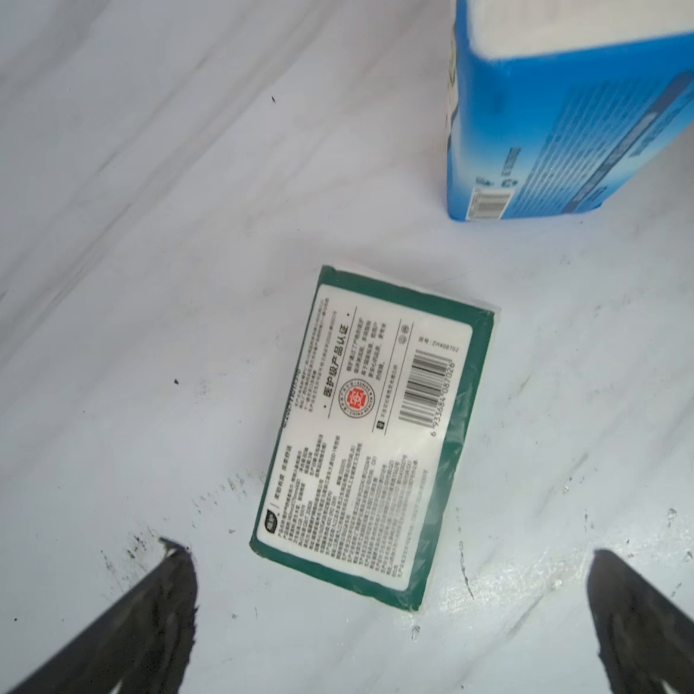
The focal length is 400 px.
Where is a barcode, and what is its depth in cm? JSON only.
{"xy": [427, 389], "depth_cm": 18.7}
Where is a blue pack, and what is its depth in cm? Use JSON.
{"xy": [570, 125], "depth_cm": 13.8}
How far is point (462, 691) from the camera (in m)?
0.24
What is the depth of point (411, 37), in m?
0.25
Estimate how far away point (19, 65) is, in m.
0.28
